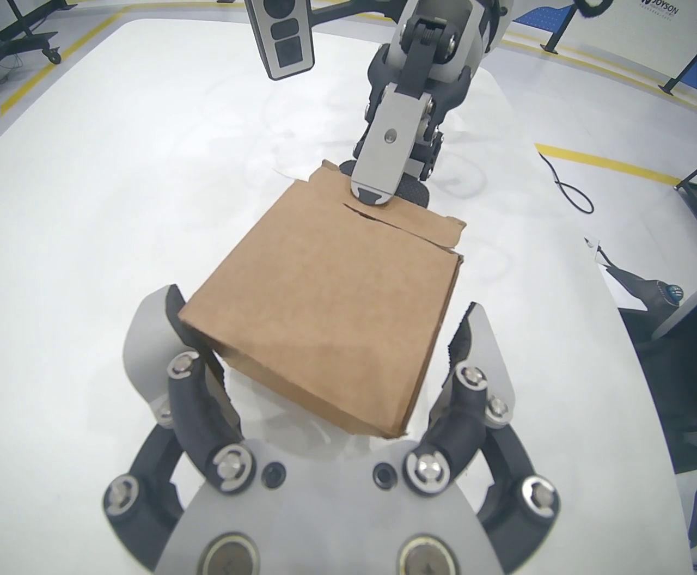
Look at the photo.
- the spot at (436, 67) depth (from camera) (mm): 114
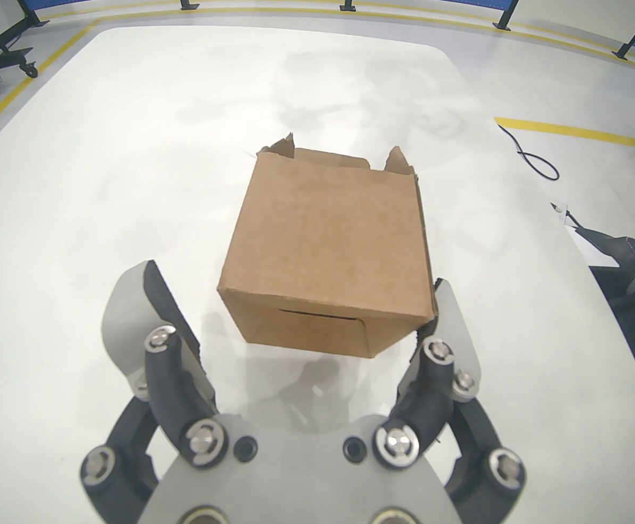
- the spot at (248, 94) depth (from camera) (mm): 307
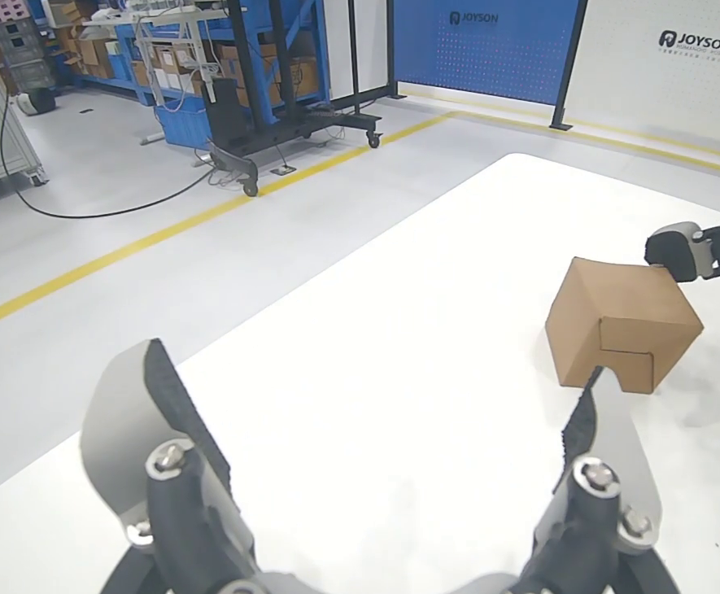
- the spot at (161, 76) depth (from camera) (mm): 3131
